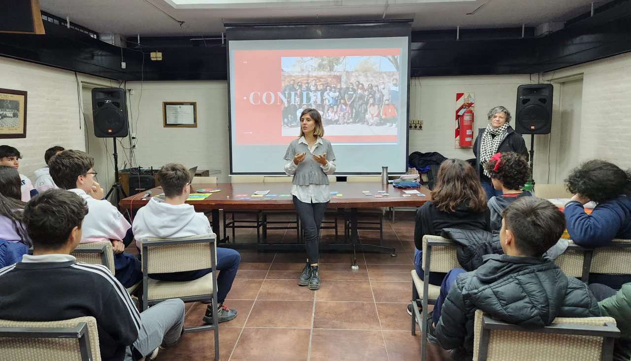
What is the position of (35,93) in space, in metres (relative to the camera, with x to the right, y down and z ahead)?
(-3.39, -1.05, 4.64)

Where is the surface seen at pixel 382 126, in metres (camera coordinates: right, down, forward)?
(0.97, -0.78, 5.56)

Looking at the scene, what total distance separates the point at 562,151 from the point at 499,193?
103 inches

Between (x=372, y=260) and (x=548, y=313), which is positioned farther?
(x=372, y=260)

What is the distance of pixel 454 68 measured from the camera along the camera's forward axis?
592cm

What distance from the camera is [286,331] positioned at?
8.38ft

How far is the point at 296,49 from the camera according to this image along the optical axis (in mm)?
5492

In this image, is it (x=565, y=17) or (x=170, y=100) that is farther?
(x=170, y=100)

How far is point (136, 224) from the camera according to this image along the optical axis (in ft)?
7.37

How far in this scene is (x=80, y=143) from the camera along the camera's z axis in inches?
217

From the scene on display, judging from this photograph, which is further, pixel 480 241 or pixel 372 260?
pixel 372 260

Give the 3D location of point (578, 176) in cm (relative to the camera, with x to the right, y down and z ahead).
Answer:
(133, -2, 195)

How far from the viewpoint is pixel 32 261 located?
123 centimetres

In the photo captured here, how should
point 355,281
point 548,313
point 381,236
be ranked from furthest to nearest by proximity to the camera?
point 381,236 → point 355,281 → point 548,313

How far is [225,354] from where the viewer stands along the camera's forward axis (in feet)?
7.53

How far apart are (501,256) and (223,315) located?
2002 millimetres

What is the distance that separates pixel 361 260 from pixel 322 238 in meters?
0.83

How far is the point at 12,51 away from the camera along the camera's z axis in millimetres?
4117

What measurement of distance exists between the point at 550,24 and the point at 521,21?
416 mm

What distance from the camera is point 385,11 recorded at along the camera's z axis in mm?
5086

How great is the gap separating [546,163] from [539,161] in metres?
0.11

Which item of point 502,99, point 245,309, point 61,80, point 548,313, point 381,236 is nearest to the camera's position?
point 548,313

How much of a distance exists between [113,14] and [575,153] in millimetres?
6592
